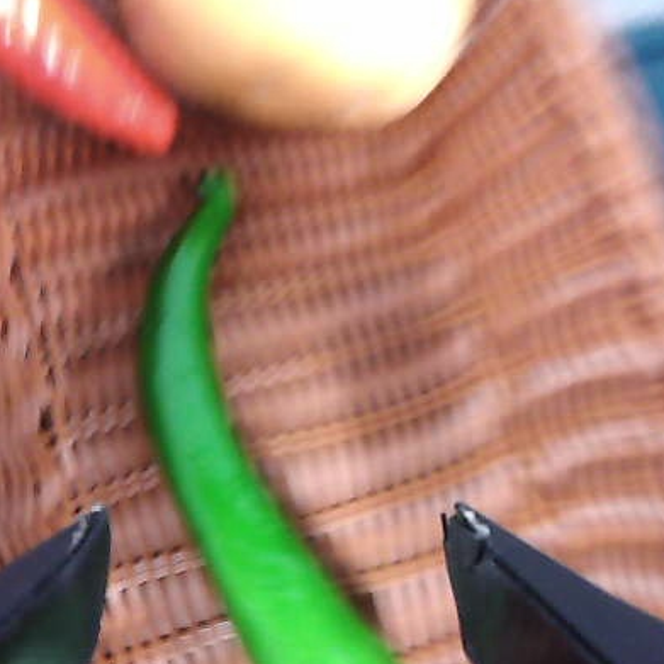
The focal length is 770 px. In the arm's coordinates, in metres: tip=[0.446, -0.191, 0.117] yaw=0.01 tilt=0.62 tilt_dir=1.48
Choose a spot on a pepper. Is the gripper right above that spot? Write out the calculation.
Pepper: pixel (250, 528)
Going straight down, the gripper lands at: (263, 547)
Gap right in the image: about -0.004 m
Gap up in the image: about 0.004 m
Image right, in the arm's axes = (cos(yaw), sin(yaw)) = (cos(0.01), sin(0.01)) = (1.000, 0.010)
Image up, in the arm's axes = (-sin(yaw), cos(yaw)) = (-0.010, 1.000)
Move = gap right * image right + gap up * image up = -0.004 * (1.000, 0.010) + 0.004 * (-0.010, 1.000) = (-0.004, 0.004) m
Goal = tip + move = (0.446, -0.191) + (-0.004, 0.004) = (0.442, -0.187) m
Distance to move = sqrt((-0.004)^2 + 0.004^2) = 0.006 m
Lined up (within 0.02 m)? 0.006 < 0.02, so yes
